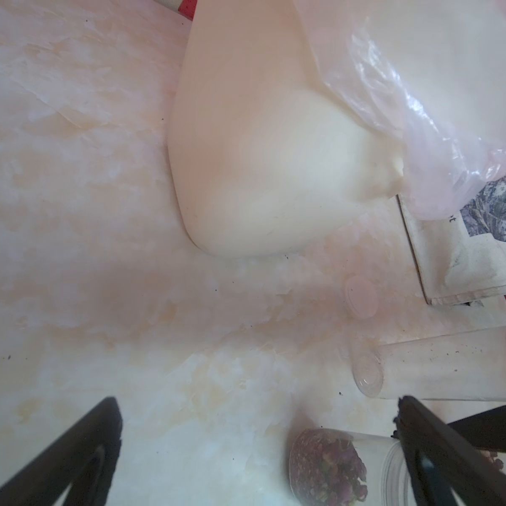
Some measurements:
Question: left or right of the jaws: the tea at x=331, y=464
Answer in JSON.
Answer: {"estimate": "right"}

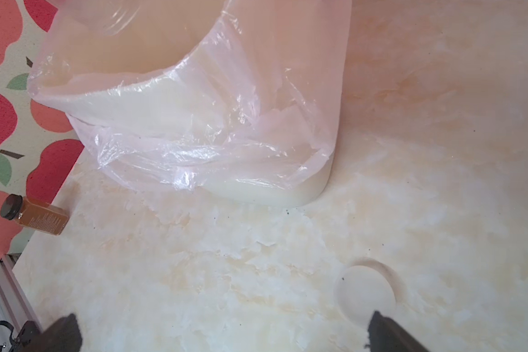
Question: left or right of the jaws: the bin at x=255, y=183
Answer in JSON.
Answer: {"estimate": "right"}

